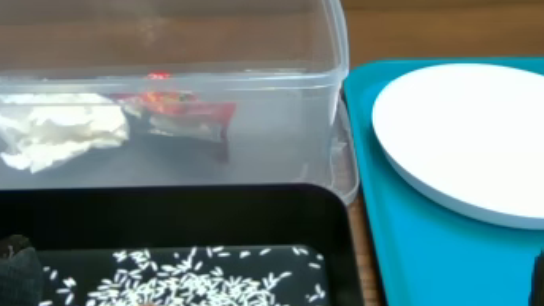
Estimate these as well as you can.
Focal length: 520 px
<question>How far sideways must you move the gripper to be aligned with the large white plate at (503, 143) in centimeters? A rough figure will do.</question>
<answer>right: 16 centimeters</answer>
<question>From the fingertips, how far forward (along the gripper axis) is the large white plate in centimeters? A rough figure will do.</question>
<answer>25 centimeters</answer>
